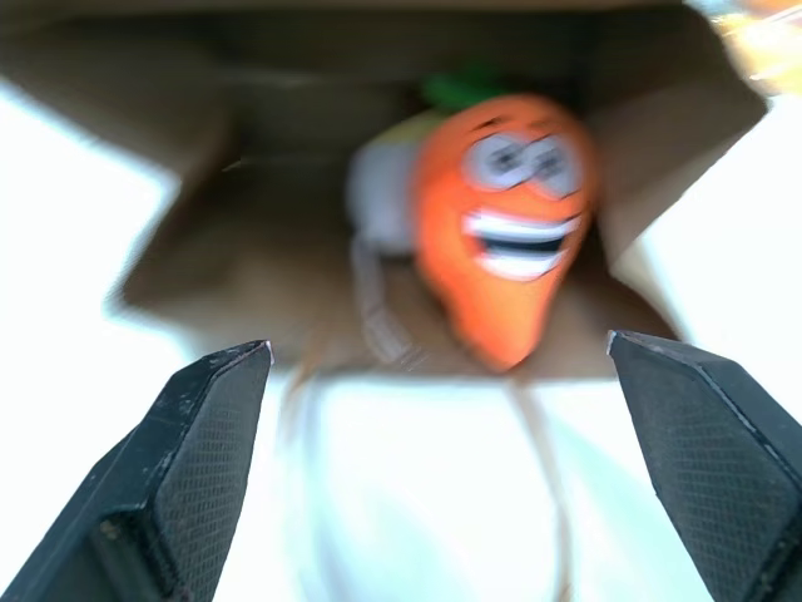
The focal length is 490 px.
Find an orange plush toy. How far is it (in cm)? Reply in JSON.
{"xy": [505, 174], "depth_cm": 17.4}
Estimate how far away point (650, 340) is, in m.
0.09
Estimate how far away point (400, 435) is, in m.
0.17
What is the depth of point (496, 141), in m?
0.17
